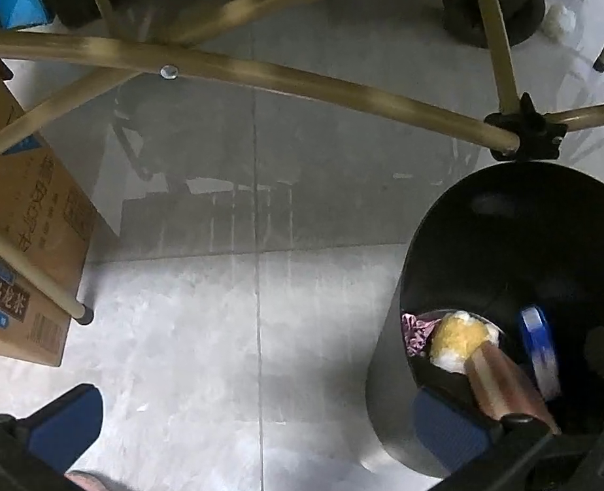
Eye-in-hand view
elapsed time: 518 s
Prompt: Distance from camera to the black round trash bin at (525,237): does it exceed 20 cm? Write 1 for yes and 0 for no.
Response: 1

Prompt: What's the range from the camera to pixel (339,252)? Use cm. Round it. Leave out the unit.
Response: 58

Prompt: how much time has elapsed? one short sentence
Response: The elapsed time is 518 s.

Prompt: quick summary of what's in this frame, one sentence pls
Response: A gripper's view looking down past a tubular frame, with a cardboard box on the left and a dark round bin holding a few bits of rubbish on the right.

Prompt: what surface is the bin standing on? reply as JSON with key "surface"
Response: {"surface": "grey tiled floor"}

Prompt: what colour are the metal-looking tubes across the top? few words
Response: Tan or dull gold

